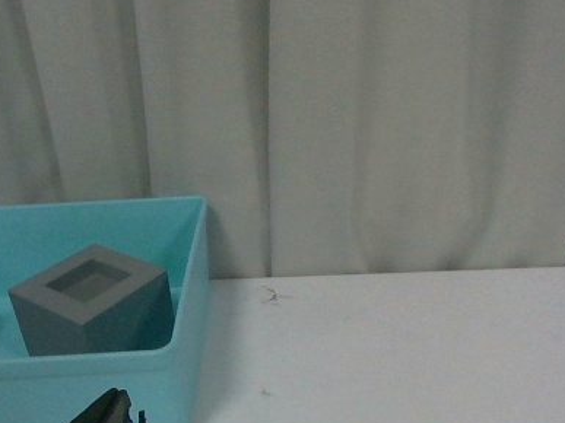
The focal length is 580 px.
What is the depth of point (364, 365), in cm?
50.3
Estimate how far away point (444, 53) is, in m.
0.50
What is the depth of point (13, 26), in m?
0.49
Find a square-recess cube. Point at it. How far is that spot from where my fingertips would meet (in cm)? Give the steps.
Where the fingertips would meet: at (340, 394), depth ~ 10.0 cm
Square-recess cube: at (97, 301), depth ~ 44.5 cm
Forward = object depth - fingertip depth = 44.5 - 10.0 = 34.5 cm
Right of the fingertips ~ -15.9 cm
Down from the fingertips ~ 0.6 cm
Distance = sqrt(forward**2 + right**2 + down**2) = sqrt(34.5**2 + (-15.9)**2 + 0.6**2) = 38.0 cm
